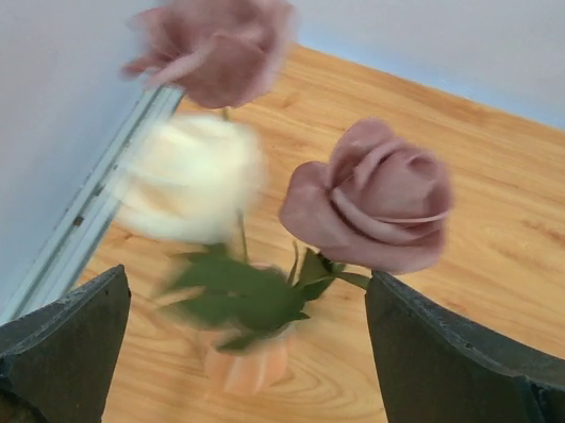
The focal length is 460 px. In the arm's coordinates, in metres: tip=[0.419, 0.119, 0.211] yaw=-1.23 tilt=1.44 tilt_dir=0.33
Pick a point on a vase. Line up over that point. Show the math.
Vase: at (248, 370)
Spot straight below the gripper: (231, 374)
Error right in the picture ≈ 0.009 m
Error up in the picture ≈ 0.000 m
Picture right, in the arm's axes = (cos(yaw), sin(yaw)) = (cos(-1.23), sin(-1.23)) = (0.334, -0.942)
Picture up, in the arm's axes = (-sin(yaw), cos(yaw)) = (0.942, 0.334)
Move = error right * picture right + error up * picture up = 0.009 * (0.334, -0.942) + 0.000 * (0.942, 0.334) = (0.003, -0.008) m
Target = tip + move = (0.419, 0.119) + (0.003, -0.008) = (0.422, 0.111) m
Distance to move = sqrt(0.003^2 + (-0.008)^2) = 0.009 m
Lined up before moving (within 0.02 m)? 0.009 < 0.02, so yes
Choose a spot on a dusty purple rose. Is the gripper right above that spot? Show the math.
Dusty purple rose: at (367, 205)
Spot straight below the gripper: (231, 374)
Error right in the picture ≈ 0.038 m
Error up in the picture ≈ 0.020 m
Picture right, in the arm's axes = (cos(yaw), sin(yaw)) = (cos(-1.23), sin(-1.23)) = (0.334, -0.942)
Picture up, in the arm's axes = (-sin(yaw), cos(yaw)) = (0.942, 0.334)
Move = error right * picture right + error up * picture up = 0.038 * (0.334, -0.942) + 0.020 * (0.942, 0.334) = (0.032, -0.029) m
Target = tip + move = (0.419, 0.119) + (0.032, -0.029) = (0.451, 0.090) m
Distance to move = sqrt(0.032^2 + (-0.029)^2) = 0.043 m
Lined up (within 0.02 m)? 0.043 >= 0.02, so no
